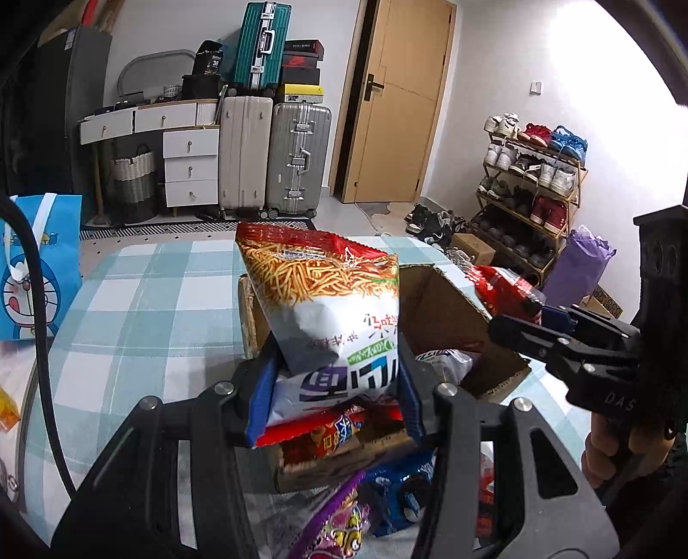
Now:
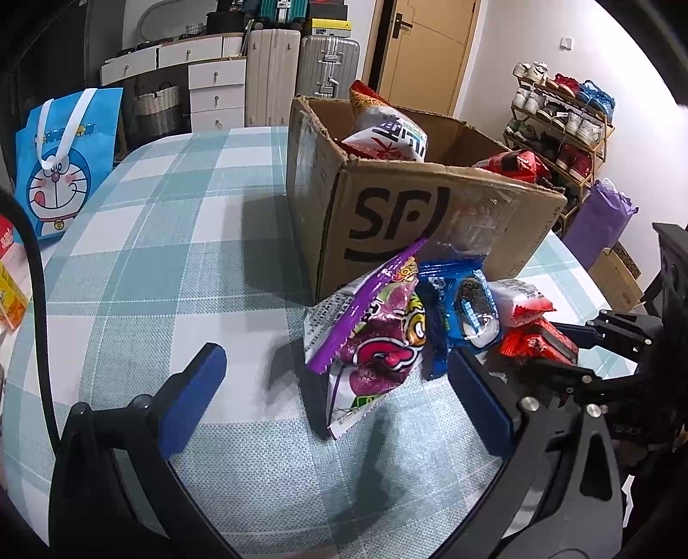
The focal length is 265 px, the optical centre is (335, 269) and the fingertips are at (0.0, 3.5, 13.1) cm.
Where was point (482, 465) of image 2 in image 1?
out of view
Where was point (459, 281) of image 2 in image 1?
[403, 481]
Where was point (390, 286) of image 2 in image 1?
[333, 515]
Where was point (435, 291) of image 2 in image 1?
[381, 488]
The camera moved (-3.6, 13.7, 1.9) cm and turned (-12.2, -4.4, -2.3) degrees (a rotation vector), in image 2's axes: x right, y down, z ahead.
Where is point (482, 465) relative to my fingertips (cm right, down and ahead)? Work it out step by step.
Same point in image 1: out of view, so can't triangulate
Estimated depth ~ 13.6 cm
Right of the camera ~ 11.2 cm
Down from the camera ~ 14.9 cm
Offset = (right, down, depth) - fingertips = (11.2, 14.9, 13.6) - (0.0, 3.5, 13.1) = (11.2, 11.4, 0.5) cm
Between the fingers? no
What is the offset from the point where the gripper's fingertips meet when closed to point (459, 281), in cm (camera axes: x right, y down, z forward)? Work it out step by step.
Same point in image 1: (403, 481)
Lens distortion: too large to triangulate
Estimated depth ~ 20.4 cm
Right of the camera ~ 10.4 cm
Down from the camera ~ 1.0 cm
Offset = (right, down, depth) - fingertips = (10.4, 1.0, 20.4) - (0.0, 3.5, 13.1) = (10.4, -2.5, 7.3) cm
Between the fingers? no
